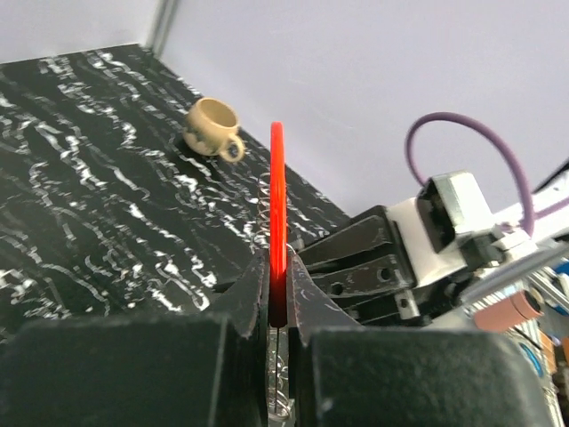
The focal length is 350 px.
If this image loads line by line from the top down, which of the mug or the glossy red plastic grip appears on screen first?
(1) the glossy red plastic grip
(2) the mug
2
Using a depth slice that isolates whichever of the glossy red plastic grip and the mug is nearer, would the slice exclude the mug?
(1) yes
(2) no
1
If the two objects were slid sideways until they lined up along the camera's line of sight, which would block the other from view, the mug or the glossy red plastic grip?
(1) the mug
(2) the glossy red plastic grip
2
Which of the mug or the glossy red plastic grip has the larger y coordinate if y increases downward in the image?
(1) the glossy red plastic grip
(2) the mug
1
